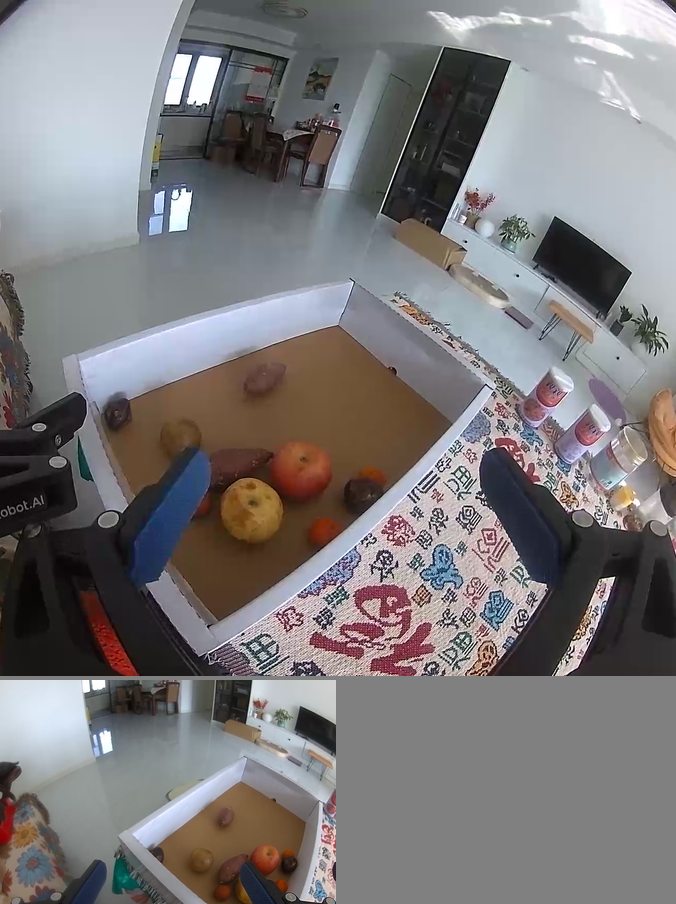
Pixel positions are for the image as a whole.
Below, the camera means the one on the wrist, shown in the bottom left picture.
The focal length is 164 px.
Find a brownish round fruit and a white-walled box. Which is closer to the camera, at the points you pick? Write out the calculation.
Brownish round fruit: pixel (201, 860), depth ≈ 29.9 cm
White-walled box: pixel (185, 804), depth ≈ 34.5 cm
Compare the depths: 29.9 < 34.5
Answer: brownish round fruit
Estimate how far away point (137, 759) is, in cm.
179.8
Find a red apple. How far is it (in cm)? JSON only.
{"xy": [265, 858], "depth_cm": 28.1}
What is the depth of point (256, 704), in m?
2.223
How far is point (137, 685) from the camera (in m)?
3.395
